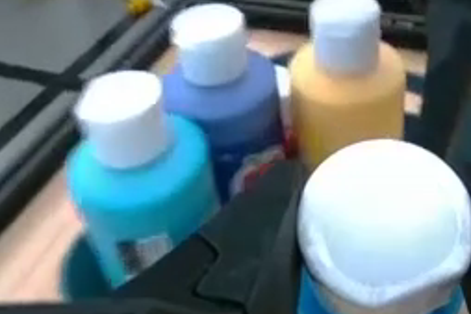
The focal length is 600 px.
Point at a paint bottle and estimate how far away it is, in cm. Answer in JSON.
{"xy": [140, 166], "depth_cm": 20.7}
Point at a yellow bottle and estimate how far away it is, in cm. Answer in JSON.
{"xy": [345, 69], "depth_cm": 24.2}
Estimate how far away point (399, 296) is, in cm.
8.5
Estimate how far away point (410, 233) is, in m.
0.09
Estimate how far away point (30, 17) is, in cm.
227.5
